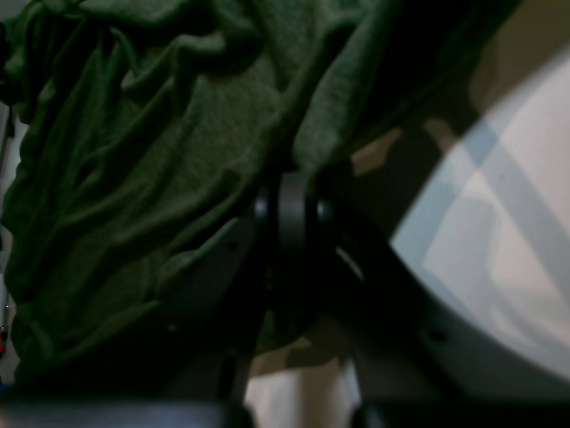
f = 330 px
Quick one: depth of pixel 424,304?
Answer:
2.5 in
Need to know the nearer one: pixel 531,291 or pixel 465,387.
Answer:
Pixel 465,387
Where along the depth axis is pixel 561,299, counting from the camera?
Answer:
3.2 in
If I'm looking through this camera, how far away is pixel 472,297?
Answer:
3.8 in
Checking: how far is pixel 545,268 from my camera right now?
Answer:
3.3 in
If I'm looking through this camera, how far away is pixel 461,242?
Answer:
3.9 in
